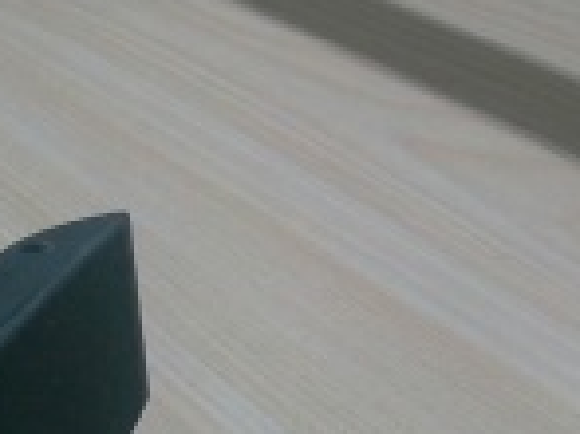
I want to know how far the point at <321, 112> is from the camera.
[A] 32.6 cm [B] 17.7 cm [C] 9.6 cm
A

I want to know how far the point at <41, 353> is from the camera.
[A] 7.6 cm [B] 16.6 cm [C] 3.5 cm
A

I want to know how far the point at <570, 167> is from the camera.
[A] 29.1 cm [B] 63.9 cm
A

